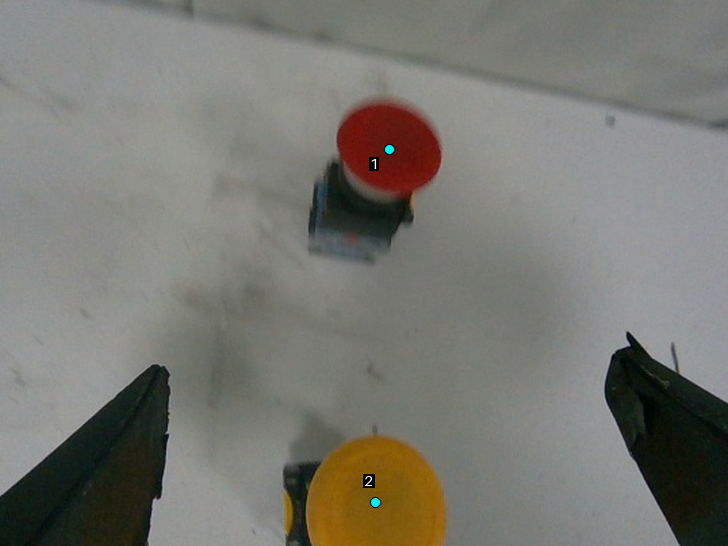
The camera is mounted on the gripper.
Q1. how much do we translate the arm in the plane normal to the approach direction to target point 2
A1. right 0.2 in, down 2.3 in

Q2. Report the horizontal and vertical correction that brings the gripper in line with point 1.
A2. right 0.5 in, up 0.2 in

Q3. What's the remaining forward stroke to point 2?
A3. 0.5 in

